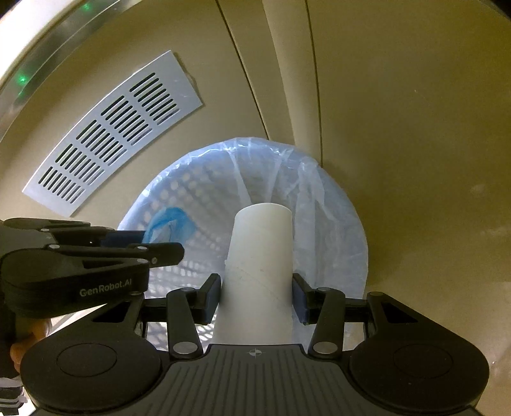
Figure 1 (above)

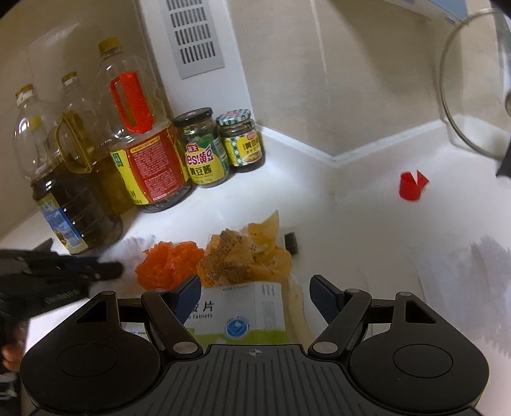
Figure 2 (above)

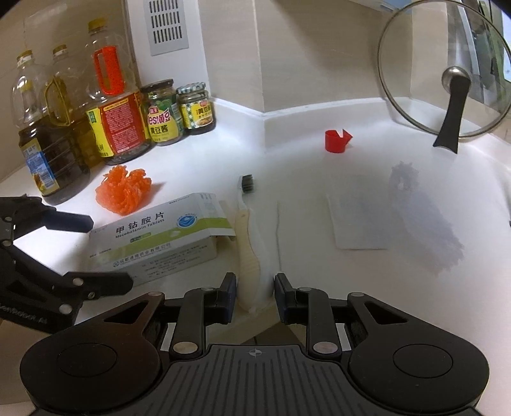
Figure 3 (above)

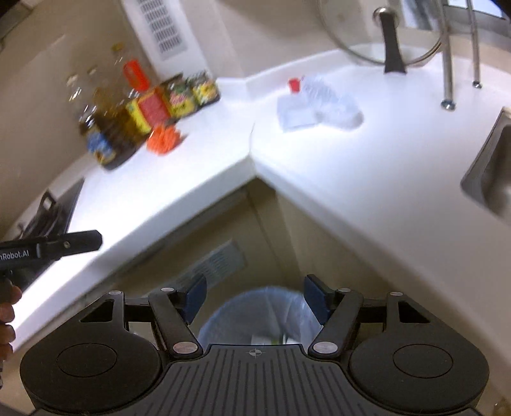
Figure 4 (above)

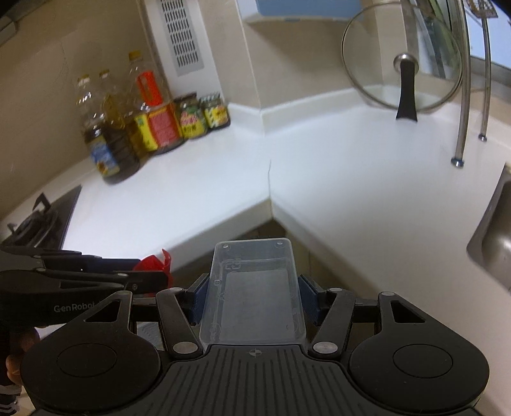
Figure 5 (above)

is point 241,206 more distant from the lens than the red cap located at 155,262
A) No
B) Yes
B

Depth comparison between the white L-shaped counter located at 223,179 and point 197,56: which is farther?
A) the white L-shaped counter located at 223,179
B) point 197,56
B

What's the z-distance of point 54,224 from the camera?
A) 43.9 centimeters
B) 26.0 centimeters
A

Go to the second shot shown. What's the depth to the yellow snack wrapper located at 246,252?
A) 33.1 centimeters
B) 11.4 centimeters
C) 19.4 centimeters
C

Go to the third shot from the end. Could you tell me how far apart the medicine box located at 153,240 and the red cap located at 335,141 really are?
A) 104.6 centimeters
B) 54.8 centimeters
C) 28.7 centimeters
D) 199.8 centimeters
C

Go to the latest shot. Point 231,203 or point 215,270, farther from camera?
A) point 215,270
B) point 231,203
B

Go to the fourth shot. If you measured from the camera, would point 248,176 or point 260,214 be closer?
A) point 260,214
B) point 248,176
B

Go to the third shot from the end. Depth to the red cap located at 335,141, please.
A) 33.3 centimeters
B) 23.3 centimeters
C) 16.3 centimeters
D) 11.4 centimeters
A

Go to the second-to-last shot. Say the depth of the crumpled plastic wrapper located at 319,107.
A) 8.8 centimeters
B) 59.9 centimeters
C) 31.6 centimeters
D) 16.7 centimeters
C

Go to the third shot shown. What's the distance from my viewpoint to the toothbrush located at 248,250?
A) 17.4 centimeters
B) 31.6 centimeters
A

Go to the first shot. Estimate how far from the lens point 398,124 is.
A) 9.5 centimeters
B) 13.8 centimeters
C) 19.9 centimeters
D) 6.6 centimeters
B

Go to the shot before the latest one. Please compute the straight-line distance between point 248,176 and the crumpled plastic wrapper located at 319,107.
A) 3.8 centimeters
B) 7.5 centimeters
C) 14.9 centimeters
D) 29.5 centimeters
C

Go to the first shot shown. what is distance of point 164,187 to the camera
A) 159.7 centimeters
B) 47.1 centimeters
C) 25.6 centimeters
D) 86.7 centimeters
C

